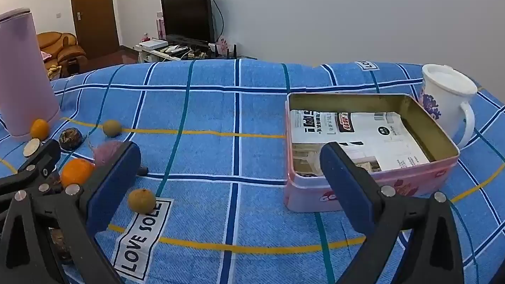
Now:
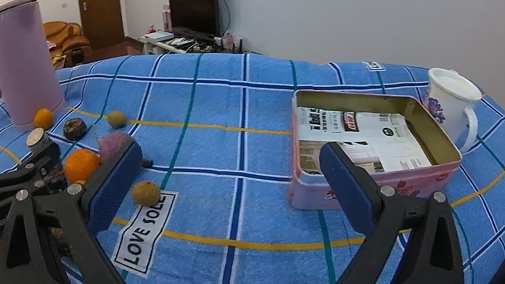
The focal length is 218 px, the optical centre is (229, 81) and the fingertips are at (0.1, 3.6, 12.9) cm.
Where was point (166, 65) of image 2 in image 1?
[159, 73]
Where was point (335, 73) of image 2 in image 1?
[328, 75]
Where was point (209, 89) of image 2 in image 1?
[203, 96]
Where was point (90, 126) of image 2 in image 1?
[86, 136]
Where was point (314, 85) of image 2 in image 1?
[307, 87]
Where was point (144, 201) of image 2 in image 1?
[140, 209]
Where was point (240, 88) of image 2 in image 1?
[233, 94]
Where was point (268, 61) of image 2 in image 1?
[261, 65]
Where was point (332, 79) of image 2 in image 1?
[326, 81]
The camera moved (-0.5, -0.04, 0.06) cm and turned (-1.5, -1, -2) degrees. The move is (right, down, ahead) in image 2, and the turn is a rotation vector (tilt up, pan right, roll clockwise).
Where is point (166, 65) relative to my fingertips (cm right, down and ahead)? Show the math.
In image 1: (159, 73)
Lens distortion: small
Corrected for the turn = (159, 73) rotated by (1.5, 1, 2) degrees = (163, 65)
Shift in x = 163 - 166 = -3 px, too small to triangulate
Depth by eye ~ 36.2 cm
Right of the camera ~ -11.0 cm
Down from the camera ~ -2.6 cm
Offset = (right, down, depth) - fingertips = (-11.0, -2.6, 36.2) - (0.1, 3.6, 12.9) = (-11.1, -6.2, 23.3) cm
Is that point where the fingertips would close? no
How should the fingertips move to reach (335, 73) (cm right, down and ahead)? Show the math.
In image 1: (328, 75)
Lens distortion: small
Corrected for the turn = (328, 75) rotated by (1.5, 1, 2) degrees = (333, 73)
Shift in x = 333 - 335 = -2 px, too small to triangulate
Depth by eye ~ 31.5 cm
Right of the camera ~ 16.7 cm
Down from the camera ~ -1.1 cm
Offset = (right, down, depth) - fingertips = (16.7, -1.1, 31.5) - (0.1, 3.6, 12.9) = (16.6, -4.7, 18.6) cm
Is that point where the fingertips would close? no
